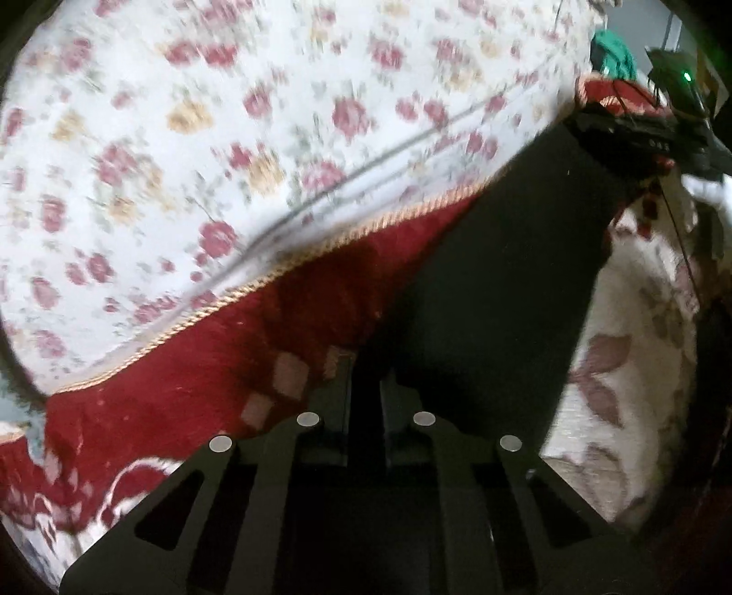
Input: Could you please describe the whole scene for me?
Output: A black gripper reaches in from the bottom toward several patterned fabrics. White fabric with pink and yellow flowers fills the upper left, beside dark red fabric with a gold braided trim, and a long black shape runs diagonally toward the upper right. Pale fabric with a brownish leaf pattern lies on the right, and something green and a dark device with a small green light are near the top right corner.
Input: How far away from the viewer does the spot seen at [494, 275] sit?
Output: 17 cm
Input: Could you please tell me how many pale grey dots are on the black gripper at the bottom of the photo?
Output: There are four pale grey dots on the gripper.
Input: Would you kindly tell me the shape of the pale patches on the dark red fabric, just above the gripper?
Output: Roughly square or diamond-shaped
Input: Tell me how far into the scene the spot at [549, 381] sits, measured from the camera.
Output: 13 cm
